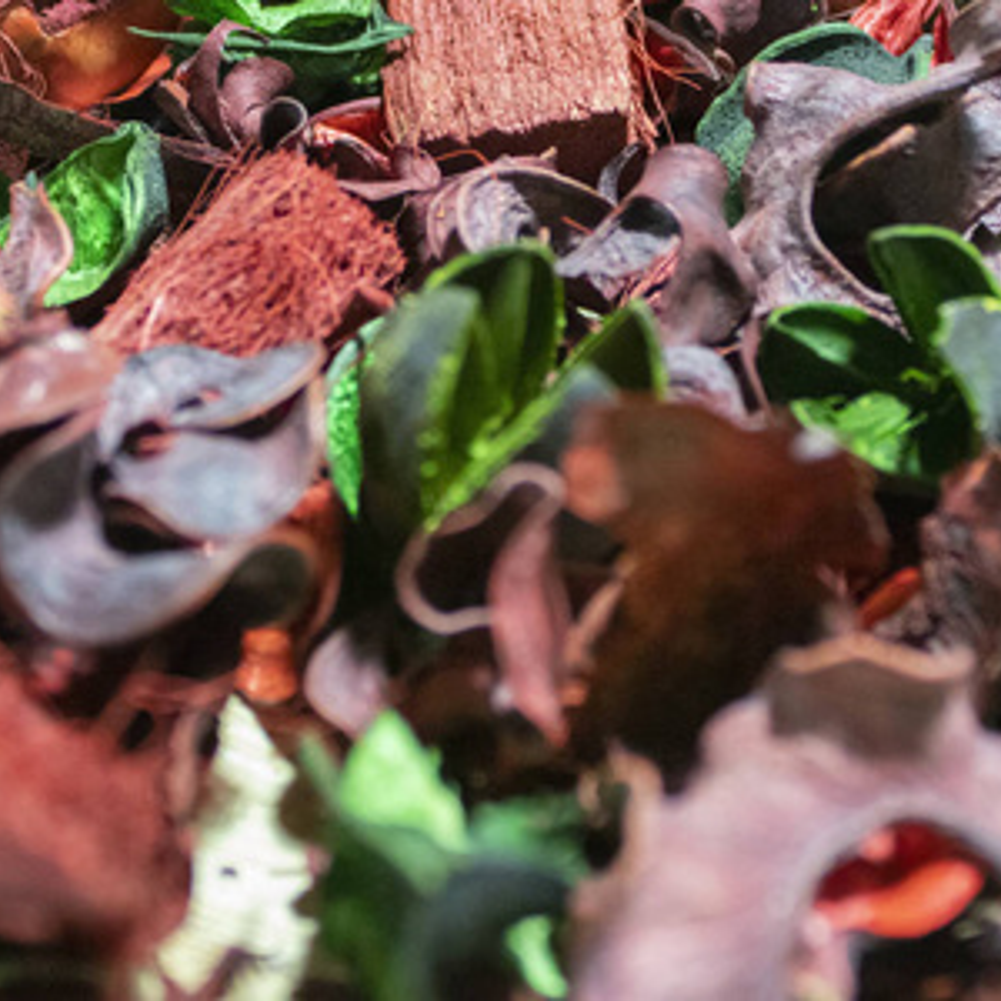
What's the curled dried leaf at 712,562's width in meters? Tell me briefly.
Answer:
Best guess: 0.027 m.
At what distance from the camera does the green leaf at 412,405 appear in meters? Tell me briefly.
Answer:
Depth: 0.161 m.
